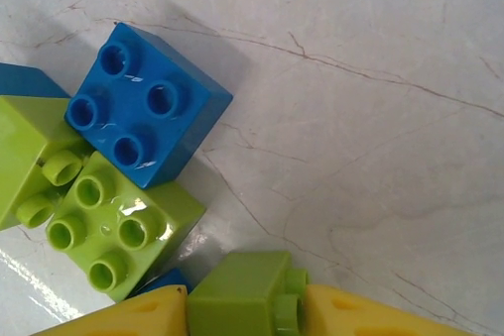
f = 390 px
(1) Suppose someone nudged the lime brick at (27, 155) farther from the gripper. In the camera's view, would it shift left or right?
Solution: Left.
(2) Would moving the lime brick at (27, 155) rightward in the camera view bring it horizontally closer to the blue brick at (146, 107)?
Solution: Yes.
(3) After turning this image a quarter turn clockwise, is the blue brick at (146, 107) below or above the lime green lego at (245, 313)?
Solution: Above.
